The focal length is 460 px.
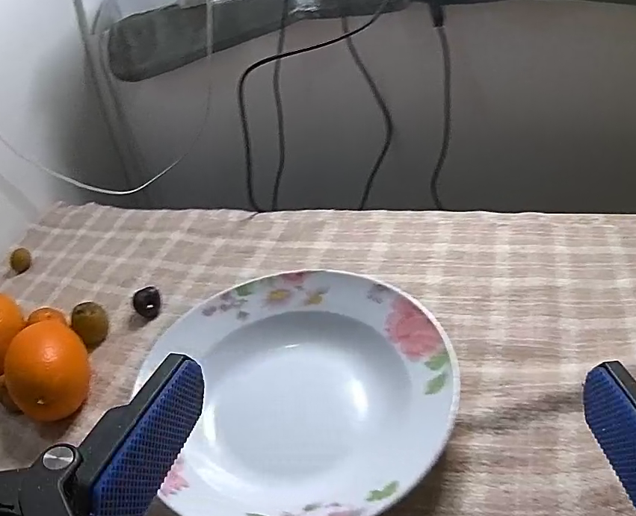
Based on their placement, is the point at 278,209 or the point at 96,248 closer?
the point at 96,248

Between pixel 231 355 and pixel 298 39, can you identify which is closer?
pixel 231 355

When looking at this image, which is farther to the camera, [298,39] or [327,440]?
[298,39]

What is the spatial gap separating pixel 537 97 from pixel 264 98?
31.0cm

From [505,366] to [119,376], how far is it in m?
0.259

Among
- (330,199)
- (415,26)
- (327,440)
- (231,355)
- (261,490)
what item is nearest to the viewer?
(261,490)

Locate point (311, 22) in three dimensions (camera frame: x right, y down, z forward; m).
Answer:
(-0.014, -0.248, 0.443)

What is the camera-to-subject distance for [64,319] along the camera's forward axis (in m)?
0.335

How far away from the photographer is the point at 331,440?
9.13 inches

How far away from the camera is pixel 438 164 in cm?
50.0

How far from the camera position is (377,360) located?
25.9cm

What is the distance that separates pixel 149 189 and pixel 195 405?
2.074ft

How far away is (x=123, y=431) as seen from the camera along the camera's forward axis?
8.3 cm

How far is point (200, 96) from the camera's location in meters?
0.549

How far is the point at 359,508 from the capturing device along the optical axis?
175 mm

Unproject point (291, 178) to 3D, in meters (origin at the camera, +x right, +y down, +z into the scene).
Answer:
(-0.034, -0.100, 0.578)

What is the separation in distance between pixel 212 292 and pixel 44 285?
20.4 cm

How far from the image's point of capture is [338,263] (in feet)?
1.176

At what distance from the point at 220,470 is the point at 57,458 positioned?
16.8cm

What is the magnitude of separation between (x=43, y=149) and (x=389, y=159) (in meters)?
0.460

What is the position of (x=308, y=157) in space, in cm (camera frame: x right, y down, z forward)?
(-1.3, -12.1, 55.2)

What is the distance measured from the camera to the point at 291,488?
210 millimetres

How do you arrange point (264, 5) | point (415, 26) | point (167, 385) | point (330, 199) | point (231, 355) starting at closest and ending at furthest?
point (167, 385), point (231, 355), point (415, 26), point (264, 5), point (330, 199)
